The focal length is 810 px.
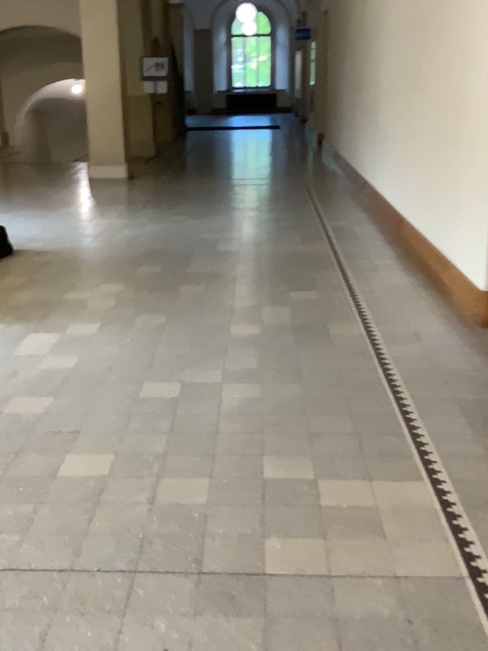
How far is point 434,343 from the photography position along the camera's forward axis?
14.7 ft

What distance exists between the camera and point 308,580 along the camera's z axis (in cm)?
247

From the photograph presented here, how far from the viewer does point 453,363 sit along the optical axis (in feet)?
13.9

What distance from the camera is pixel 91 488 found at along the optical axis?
9.81 feet

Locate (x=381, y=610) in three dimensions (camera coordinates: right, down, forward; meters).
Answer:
(0.39, 0.81, 2.33)

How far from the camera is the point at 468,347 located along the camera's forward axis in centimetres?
446

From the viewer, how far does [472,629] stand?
2253 mm

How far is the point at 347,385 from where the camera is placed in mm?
3944

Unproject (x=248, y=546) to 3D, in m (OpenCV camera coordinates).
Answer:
(0.01, 0.72, 2.64)

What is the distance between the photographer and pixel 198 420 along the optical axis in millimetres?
3582

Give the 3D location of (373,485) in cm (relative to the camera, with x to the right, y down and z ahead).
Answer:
(48, 59, 302)

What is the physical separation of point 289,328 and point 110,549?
2378 millimetres

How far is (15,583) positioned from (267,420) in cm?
144

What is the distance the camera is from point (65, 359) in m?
4.31
